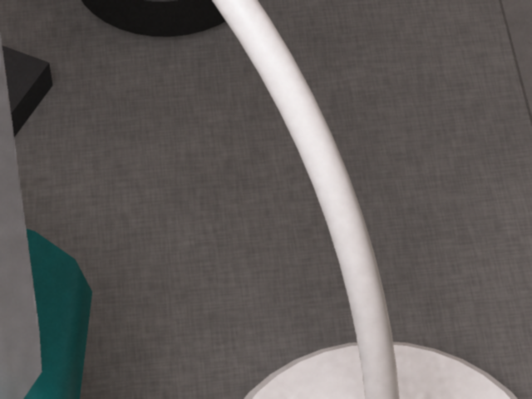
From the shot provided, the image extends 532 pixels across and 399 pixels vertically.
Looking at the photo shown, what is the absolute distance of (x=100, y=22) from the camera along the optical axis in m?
0.972

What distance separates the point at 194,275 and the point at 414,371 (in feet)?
0.403

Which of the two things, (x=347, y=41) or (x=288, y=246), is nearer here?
(x=288, y=246)

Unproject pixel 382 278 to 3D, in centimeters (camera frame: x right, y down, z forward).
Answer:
(5.6, 3.8, 86.6)

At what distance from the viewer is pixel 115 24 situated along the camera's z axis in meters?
0.963

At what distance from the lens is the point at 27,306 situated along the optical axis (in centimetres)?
60.7

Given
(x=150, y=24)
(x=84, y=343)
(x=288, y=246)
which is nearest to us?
(x=84, y=343)

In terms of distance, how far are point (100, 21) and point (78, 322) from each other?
326 millimetres

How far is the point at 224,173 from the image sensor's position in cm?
90.7

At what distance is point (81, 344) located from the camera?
68.1 cm

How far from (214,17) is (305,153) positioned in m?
0.322

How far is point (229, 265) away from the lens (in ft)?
2.859

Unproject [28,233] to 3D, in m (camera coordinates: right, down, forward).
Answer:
(-0.088, 0.013, 0.670)

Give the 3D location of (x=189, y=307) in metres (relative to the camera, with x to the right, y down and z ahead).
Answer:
(-0.037, 0.052, 0.857)

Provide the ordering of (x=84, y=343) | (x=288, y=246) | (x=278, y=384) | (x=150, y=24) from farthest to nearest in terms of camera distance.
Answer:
1. (x=150, y=24)
2. (x=288, y=246)
3. (x=278, y=384)
4. (x=84, y=343)

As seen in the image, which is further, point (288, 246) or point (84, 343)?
point (288, 246)

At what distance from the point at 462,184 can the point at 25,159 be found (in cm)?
22.2

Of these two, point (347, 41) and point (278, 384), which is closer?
point (278, 384)

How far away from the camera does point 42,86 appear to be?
3.064ft

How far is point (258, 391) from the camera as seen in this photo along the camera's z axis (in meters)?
0.806

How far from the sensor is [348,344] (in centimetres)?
82.4

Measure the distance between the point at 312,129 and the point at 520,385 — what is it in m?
0.236

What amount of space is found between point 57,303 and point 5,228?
0.110m
